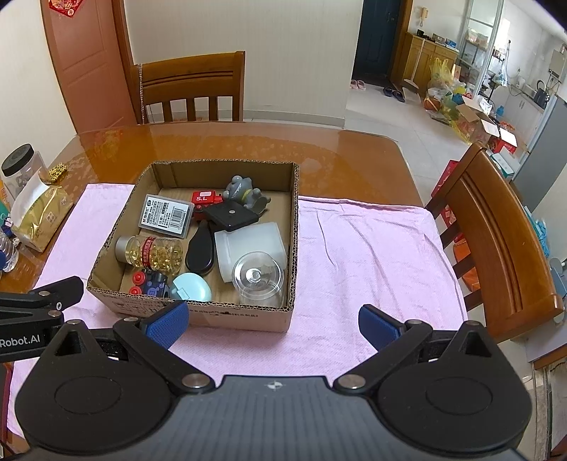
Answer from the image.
**What is the distance between the camera and the surface at <419, 171> (meters)? Just the number.**
1.78

**How far apart are the surface at <419, 171> and the surface at <241, 65> in real space, point to point (meters)? Just the number.**
1.64

**From the camera, how far is the surface at <333, 43> (meters)? Just the number.**
1.49

**Depth of the surface at <181, 112> minus depth of the surface at <289, 233> (meters)? Just the number.**
1.47

**I want to know how far the surface at <397, 108> is from the camera. (in meters) Just the number.**
2.46

**Camera-to-surface at <241, 65> range (meters)? Just the number.**
0.69

**what is distance of the surface at <73, 256> to the camera
(in meters) Just the number.**
0.37

**If you measured straight from the surface at <73, 256> to the surface at <397, 108> with a ruler, what would you get (meters)? Just the number.**
3.13

